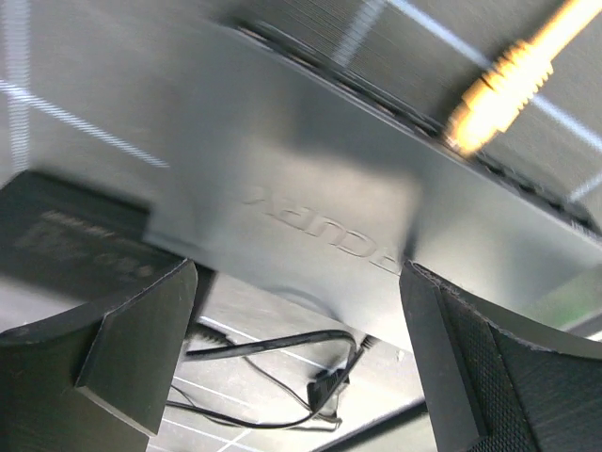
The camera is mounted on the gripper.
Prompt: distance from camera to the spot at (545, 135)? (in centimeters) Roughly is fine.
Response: 13cm

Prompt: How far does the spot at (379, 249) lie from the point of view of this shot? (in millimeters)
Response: 147mm

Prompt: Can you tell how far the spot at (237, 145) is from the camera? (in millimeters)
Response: 129mm

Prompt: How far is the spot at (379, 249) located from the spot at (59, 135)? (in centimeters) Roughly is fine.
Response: 15cm

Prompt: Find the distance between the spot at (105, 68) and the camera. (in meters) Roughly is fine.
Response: 0.14m

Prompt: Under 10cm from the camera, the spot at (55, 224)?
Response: No

